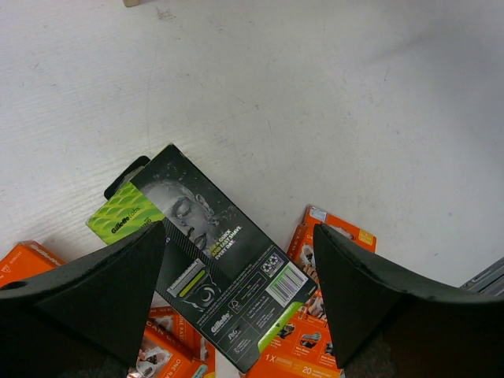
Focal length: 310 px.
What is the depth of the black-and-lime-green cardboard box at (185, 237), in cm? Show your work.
True span ~ 17.6 cm
Edges: (128, 182), (279, 329)
Apparent span = sqrt((279 - 128)**2 + (329 - 182)**2) = 211 px
Distance = focal length * true span / apparent span = 310 * 17.6 / 211 = 25.9 cm
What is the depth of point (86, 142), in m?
0.299
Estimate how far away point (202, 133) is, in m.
0.328
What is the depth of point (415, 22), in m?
0.403
